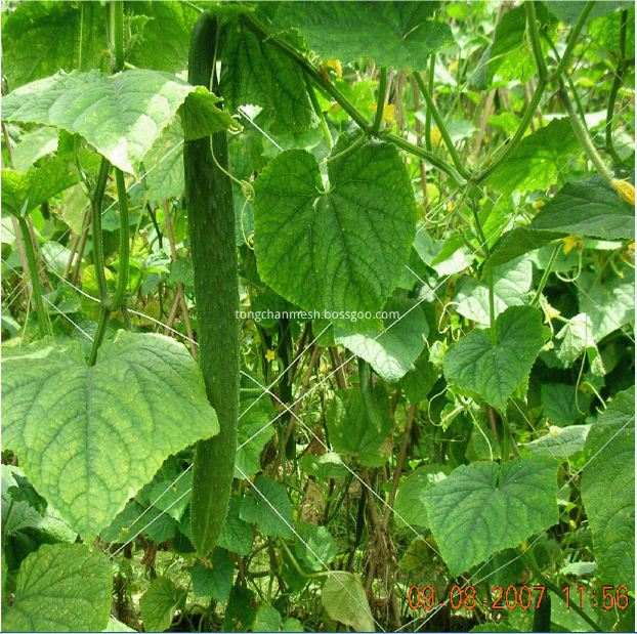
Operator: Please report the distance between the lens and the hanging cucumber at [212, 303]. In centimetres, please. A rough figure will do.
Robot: About 68 centimetres.
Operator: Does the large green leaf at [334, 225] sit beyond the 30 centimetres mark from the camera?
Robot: Yep.
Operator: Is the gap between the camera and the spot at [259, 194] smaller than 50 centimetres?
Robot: Nope.
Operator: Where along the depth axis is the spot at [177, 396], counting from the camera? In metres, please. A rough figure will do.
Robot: About 0.64 metres.
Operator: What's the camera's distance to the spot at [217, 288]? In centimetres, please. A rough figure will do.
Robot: About 68 centimetres.
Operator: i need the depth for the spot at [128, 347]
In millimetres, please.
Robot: About 663 millimetres.
